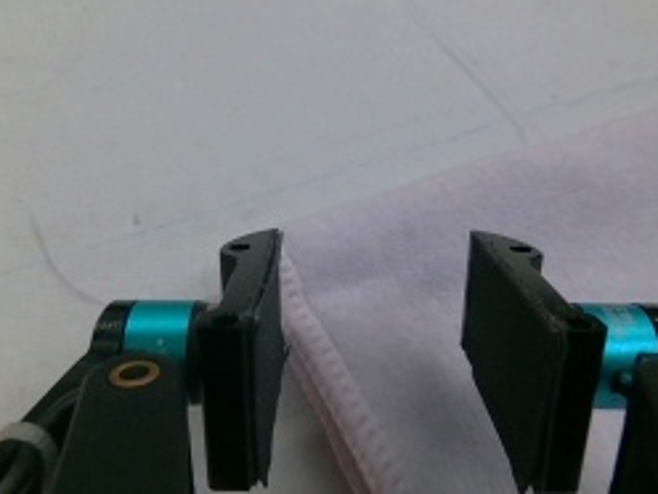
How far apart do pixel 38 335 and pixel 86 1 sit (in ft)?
0.422

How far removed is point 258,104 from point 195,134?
0.023 m

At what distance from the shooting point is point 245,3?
0.682 ft

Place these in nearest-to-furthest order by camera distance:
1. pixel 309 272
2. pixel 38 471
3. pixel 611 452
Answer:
1. pixel 38 471
2. pixel 611 452
3. pixel 309 272

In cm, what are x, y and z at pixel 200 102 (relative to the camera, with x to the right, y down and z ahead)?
(-3.9, -4.3, 17.3)

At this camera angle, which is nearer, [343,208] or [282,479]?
[282,479]

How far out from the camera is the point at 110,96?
169 mm

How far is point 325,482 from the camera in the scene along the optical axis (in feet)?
0.359

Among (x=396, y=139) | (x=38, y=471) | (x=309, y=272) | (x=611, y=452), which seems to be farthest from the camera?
(x=396, y=139)

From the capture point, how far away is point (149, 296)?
13.1 centimetres

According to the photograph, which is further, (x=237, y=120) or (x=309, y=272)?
(x=237, y=120)

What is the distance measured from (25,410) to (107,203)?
0.180ft

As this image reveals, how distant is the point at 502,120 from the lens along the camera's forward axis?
0.188m

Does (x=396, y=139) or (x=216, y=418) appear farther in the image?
(x=396, y=139)

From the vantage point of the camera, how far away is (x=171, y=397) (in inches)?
2.52

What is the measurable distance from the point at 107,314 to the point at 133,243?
62mm

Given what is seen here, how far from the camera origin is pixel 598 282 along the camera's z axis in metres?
0.150

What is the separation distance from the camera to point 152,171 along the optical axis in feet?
0.505

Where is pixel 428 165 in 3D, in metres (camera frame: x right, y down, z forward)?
(0.029, -0.024, 0.170)

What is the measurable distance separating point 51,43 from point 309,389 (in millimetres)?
144

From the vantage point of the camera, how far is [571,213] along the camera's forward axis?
0.166 meters

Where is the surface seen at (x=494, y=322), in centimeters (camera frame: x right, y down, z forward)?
(2.6, 1.2, 8.9)

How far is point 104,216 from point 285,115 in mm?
62
